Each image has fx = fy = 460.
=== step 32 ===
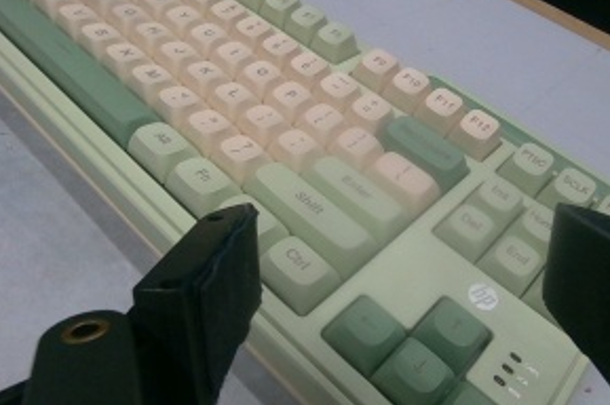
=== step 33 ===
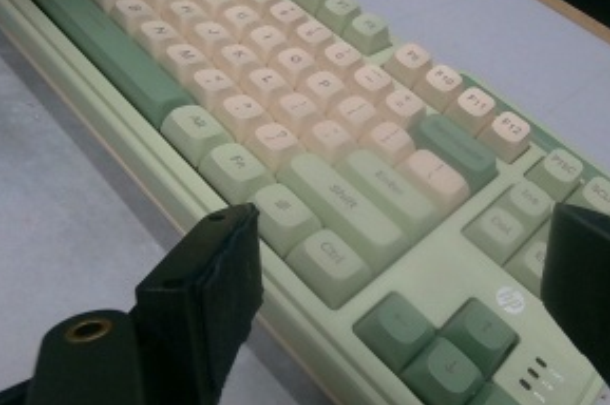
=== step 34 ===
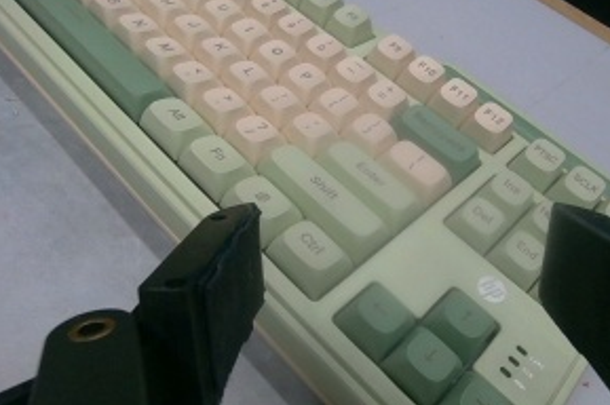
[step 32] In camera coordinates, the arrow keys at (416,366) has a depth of five inches.
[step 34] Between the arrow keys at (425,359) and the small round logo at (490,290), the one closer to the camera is the arrow keys.
